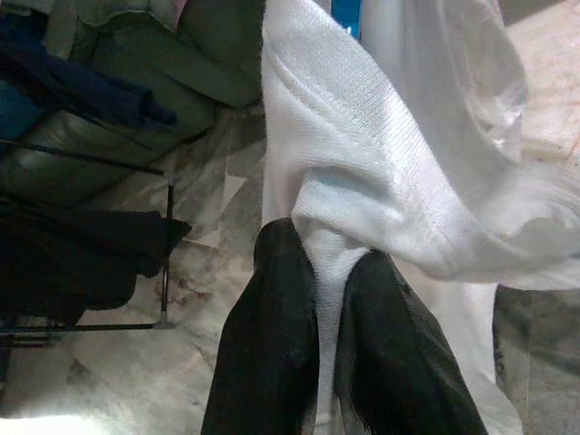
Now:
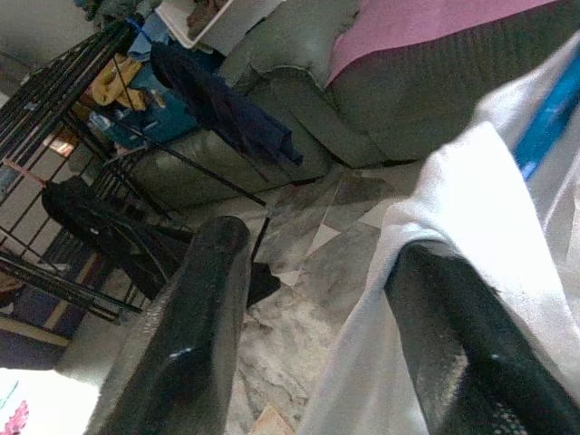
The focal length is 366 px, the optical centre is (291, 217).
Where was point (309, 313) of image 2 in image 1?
[240, 266]
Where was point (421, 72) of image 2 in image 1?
out of view
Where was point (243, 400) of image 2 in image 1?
[205, 369]
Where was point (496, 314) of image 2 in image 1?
on the gripper
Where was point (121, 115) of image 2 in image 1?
out of view
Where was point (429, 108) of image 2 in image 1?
hidden
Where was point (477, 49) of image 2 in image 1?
out of view
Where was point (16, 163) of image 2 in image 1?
out of view
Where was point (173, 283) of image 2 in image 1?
on the gripper
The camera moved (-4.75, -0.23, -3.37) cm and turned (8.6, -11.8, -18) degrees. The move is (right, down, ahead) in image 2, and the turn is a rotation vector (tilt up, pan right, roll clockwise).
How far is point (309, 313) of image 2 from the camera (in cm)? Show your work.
In image 1: (240, 266)
Lens distortion: small
With the camera's turn undone = (240, 266) rotated by (-8.6, 11.8, 18) degrees = (293, 315)
Disparity in x = 293 - 309 = -16 px
Pixels from centre = 293 - 291 = 2 px
Depth = (focal length * move right - pixels from centre * move ahead) / disparity = (366 * (-4.75) - 2 * (-3.37)) / (-16) = (-1738.5 - (-6.74)) / (-16) = -1731.76 / (-16) = 108.2 cm
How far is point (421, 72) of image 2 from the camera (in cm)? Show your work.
In image 1: out of view, so can't triangulate
Depth ≈ 82.6 cm
